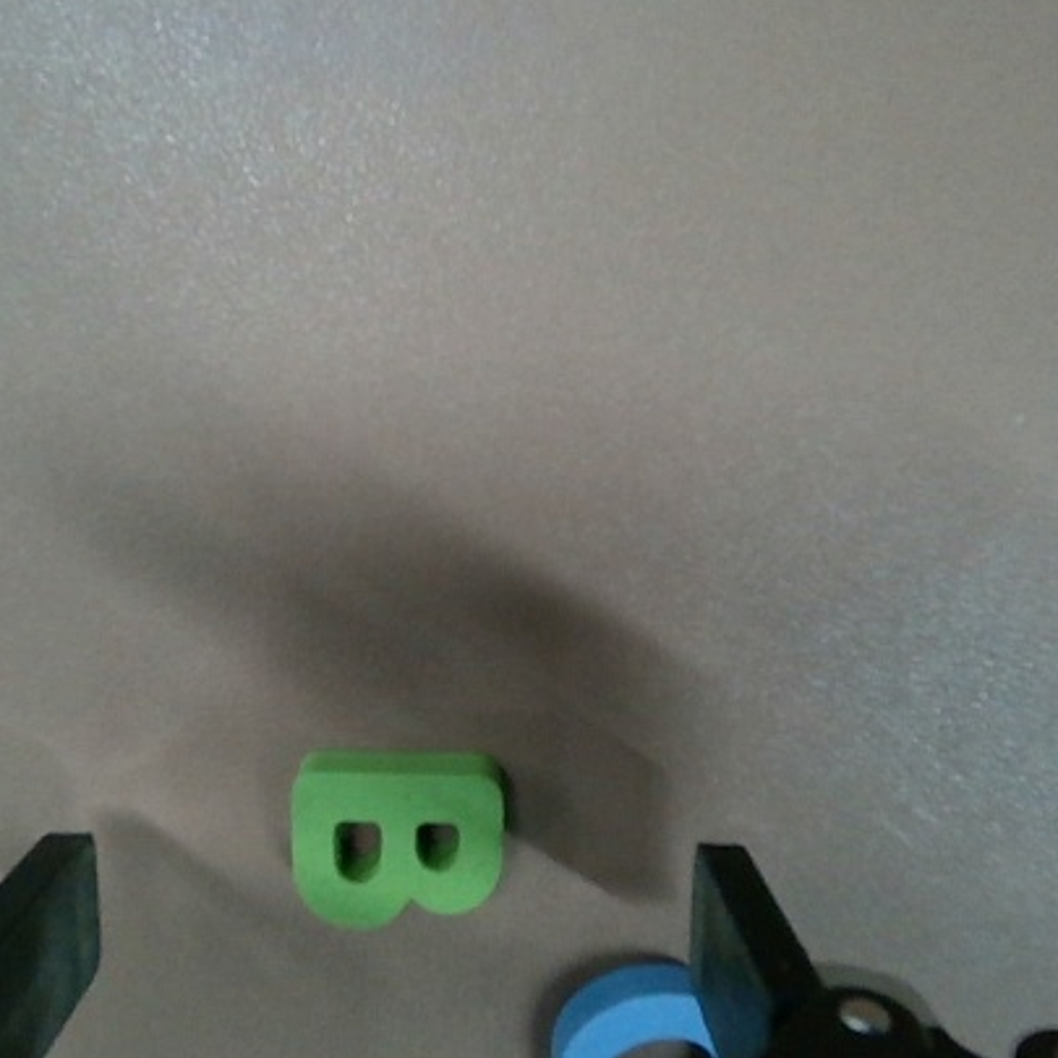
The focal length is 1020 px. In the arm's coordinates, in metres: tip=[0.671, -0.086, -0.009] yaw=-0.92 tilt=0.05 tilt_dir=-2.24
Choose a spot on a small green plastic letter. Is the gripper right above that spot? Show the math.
Small green plastic letter: pixel (390, 829)
Where the gripper would land: (396, 890)
Gap right in the image ≈ 0.001 m
Gap up in the image ≈ 0.017 m
Image right, in the arm's axes = (cos(yaw), sin(yaw)) = (cos(-0.92), sin(-0.92)) = (0.606, -0.796)
Image up, in the arm's axes = (-sin(yaw), cos(yaw)) = (0.796, 0.606)
Move = gap right × image right + gap up × image up = 0.001 × (0.606, -0.796) + 0.017 × (0.796, 0.606) = (0.014, 0.010) m
Goal = tip + move = (0.671, -0.086) + (0.014, 0.010) = (0.685, -0.076) m
Length of the move = √(0.014² + 0.010²) = 0.017 m
Lined up (within 0.02 m)? 0.017 < 0.02, so yes
